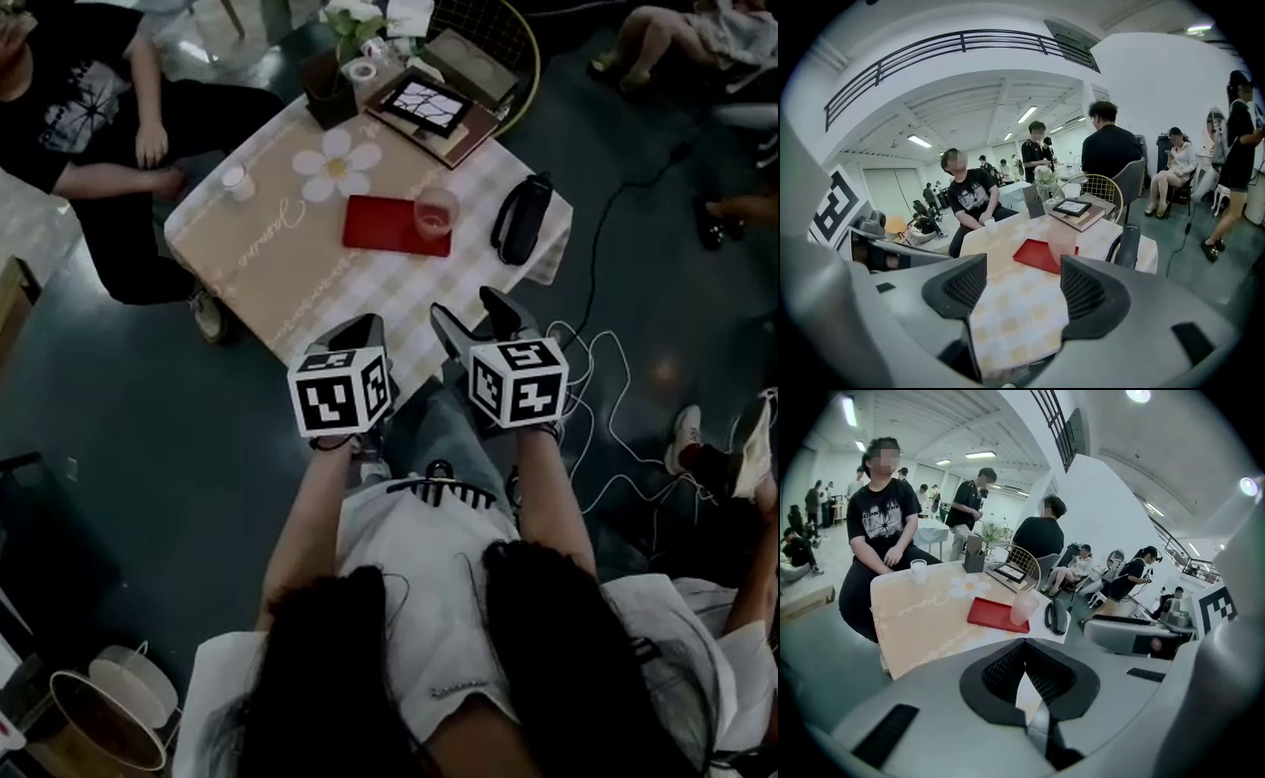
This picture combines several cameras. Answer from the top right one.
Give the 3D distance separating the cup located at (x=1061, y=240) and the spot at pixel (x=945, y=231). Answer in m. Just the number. 3.403
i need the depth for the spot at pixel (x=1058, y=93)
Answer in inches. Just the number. 100.9
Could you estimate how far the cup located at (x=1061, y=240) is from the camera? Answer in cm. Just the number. 27.4
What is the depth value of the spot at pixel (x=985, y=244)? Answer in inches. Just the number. 19.4
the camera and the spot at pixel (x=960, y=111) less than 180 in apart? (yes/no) yes
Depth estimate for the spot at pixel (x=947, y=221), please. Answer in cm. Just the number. 347.2
